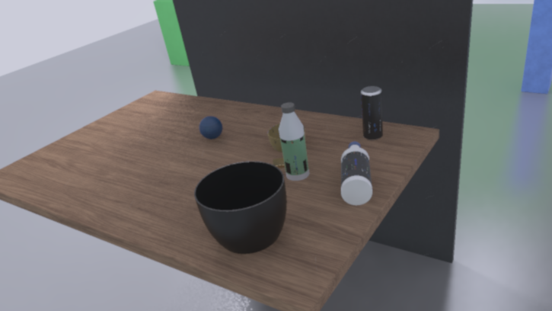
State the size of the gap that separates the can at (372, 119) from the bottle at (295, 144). 20.0 centimeters
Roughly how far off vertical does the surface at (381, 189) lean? 90°
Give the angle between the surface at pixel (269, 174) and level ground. 88°
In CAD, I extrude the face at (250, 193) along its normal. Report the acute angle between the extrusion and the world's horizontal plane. 13°
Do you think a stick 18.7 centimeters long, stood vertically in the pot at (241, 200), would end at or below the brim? no
